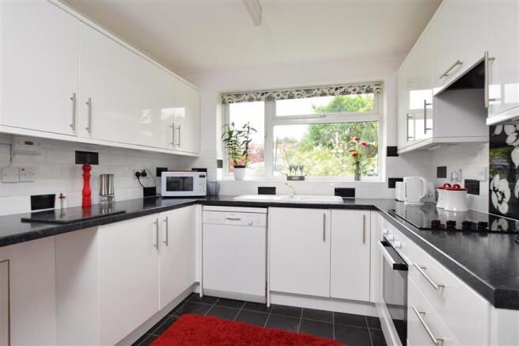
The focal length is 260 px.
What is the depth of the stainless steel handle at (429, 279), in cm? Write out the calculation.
Opposite edges: (414, 262), (441, 289)
Actual size: about 13.3 cm
Apparent size = sqrt((441 - 414)^2 + (289 - 262)^2) = 38 px
Distance from the camera = focal length * actual size / apparent size = 260 * 13.3 / 38 = 91.0 cm
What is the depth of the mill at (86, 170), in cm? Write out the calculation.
Opposite edges: (86, 151), (86, 207)
Actual size: about 39.0 cm
Apparent size = 207 - 151 = 56 px
Distance from the camera = focal length * actual size / apparent size = 260 * 39.0 / 56 = 181.1 cm
